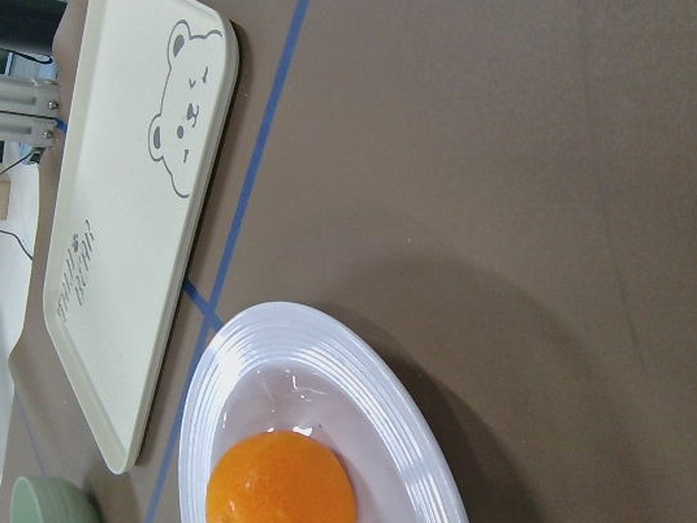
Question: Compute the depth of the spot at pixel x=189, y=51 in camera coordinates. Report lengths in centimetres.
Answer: 37.8

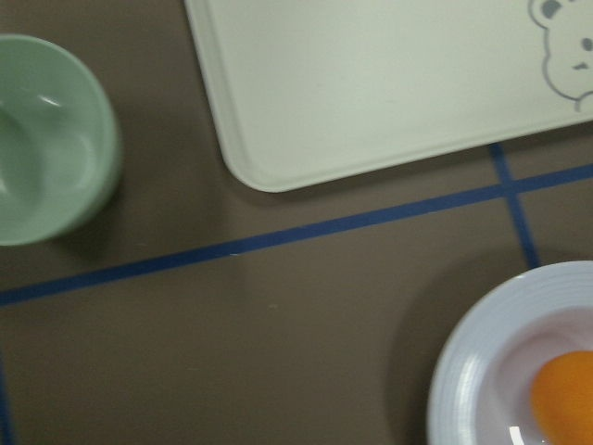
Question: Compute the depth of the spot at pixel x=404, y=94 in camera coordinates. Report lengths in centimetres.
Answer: 33.0

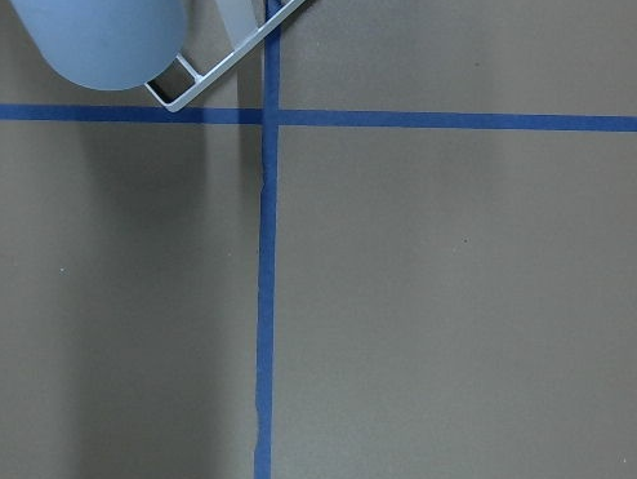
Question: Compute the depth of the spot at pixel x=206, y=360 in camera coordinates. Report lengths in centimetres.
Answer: 37.4

